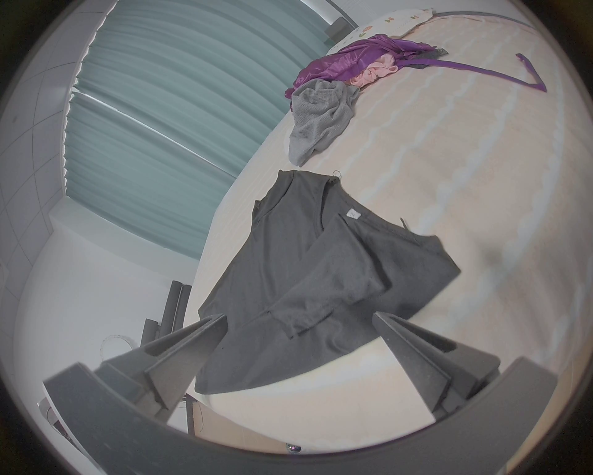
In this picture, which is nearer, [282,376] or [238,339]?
[282,376]

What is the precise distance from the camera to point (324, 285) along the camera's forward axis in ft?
0.554

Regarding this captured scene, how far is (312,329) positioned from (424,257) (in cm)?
12.6

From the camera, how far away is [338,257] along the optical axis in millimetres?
170

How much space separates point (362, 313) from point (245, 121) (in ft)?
5.327

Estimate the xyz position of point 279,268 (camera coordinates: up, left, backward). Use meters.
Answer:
(-0.051, 0.028, -0.261)

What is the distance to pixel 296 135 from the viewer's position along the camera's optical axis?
0.340 m

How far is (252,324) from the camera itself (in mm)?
236

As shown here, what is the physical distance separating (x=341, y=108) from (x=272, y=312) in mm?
395

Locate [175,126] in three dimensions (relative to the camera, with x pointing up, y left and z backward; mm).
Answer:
(1037, 1129, -1081)

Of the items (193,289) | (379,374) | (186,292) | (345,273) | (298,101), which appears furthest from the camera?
(186,292)

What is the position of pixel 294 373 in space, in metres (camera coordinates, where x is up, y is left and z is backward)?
(-0.155, 0.001, -0.150)

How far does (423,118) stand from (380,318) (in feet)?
0.842

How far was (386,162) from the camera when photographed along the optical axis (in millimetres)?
182

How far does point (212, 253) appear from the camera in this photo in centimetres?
75.3

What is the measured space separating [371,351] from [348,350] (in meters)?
0.020

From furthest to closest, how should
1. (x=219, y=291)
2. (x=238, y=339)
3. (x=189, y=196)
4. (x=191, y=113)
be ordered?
(x=189, y=196) > (x=191, y=113) > (x=219, y=291) > (x=238, y=339)

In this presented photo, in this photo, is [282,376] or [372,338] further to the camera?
[282,376]

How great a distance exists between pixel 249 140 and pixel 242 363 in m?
1.612

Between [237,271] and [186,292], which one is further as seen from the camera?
[186,292]

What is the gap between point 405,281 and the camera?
113mm

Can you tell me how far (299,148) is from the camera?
1.093 ft

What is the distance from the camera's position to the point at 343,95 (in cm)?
28.0
